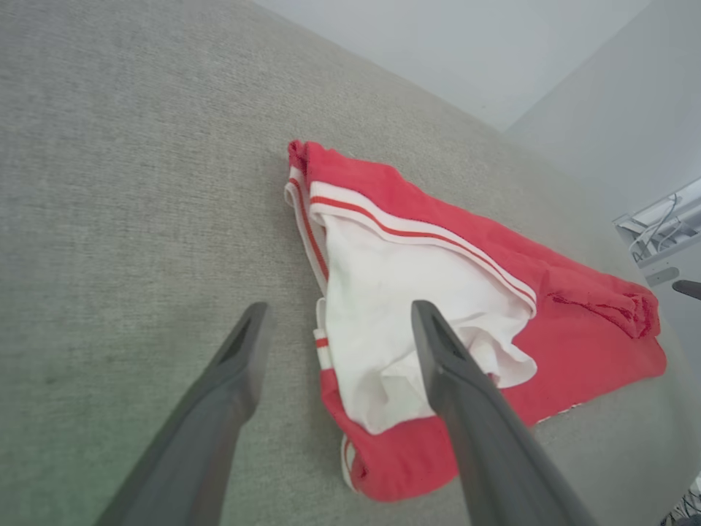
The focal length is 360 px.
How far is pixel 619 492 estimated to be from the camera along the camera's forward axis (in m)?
0.264

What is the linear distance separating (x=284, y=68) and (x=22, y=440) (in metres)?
0.240

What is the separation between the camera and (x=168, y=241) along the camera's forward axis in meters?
0.142

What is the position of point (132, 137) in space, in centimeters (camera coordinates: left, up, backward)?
(9.8, 5.6, -15.2)

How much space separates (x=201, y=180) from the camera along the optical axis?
0.528ft

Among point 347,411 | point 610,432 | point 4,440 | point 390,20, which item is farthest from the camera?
point 390,20

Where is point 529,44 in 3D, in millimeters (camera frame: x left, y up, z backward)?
(-303, 371, -573)

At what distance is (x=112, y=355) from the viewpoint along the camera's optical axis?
0.117m

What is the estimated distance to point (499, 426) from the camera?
66 mm

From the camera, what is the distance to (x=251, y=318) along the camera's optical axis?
94 mm

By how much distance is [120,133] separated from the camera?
150mm

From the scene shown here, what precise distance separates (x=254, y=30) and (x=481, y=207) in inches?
8.95

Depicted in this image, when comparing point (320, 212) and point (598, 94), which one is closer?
point (320, 212)

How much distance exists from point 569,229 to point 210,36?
42.5 centimetres

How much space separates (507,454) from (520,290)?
0.160m

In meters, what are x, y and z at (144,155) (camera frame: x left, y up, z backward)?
(0.091, 0.048, -0.151)

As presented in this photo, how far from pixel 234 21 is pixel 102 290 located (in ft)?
0.687

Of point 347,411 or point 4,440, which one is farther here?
point 347,411

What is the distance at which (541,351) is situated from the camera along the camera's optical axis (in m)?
0.250

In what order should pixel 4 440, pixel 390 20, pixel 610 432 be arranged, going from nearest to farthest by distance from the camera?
pixel 4 440, pixel 610 432, pixel 390 20

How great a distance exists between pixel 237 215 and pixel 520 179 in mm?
352

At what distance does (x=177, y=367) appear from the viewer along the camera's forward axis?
0.127 metres
